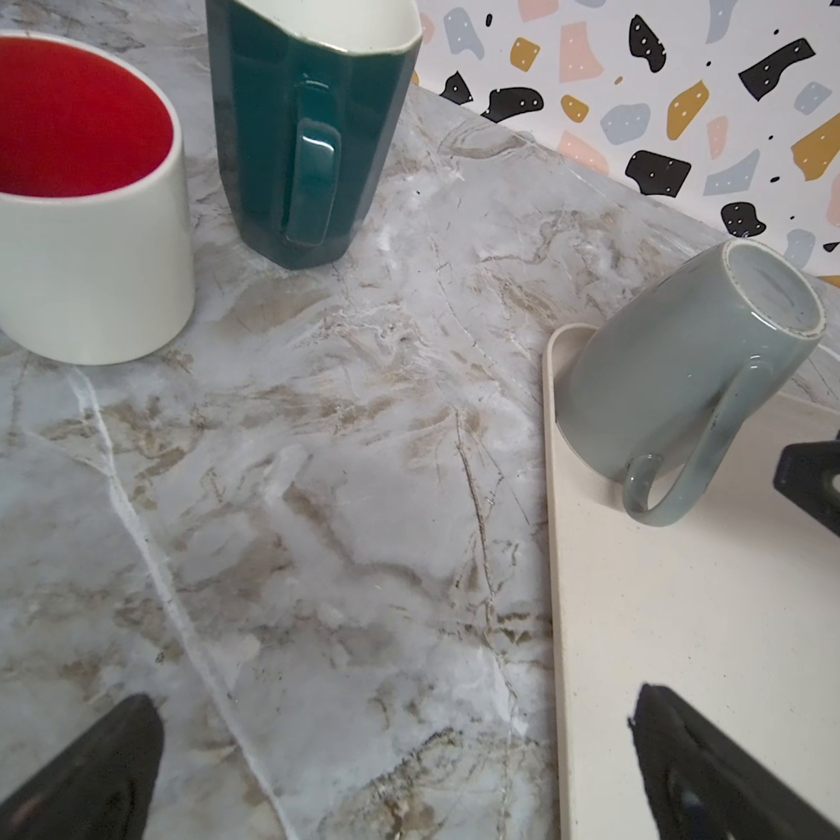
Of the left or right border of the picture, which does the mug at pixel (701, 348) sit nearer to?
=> right
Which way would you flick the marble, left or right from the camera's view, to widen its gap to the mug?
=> left
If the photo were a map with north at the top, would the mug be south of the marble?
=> no
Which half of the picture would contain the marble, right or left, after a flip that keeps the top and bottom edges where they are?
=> right
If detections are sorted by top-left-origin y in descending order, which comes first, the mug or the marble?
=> the marble
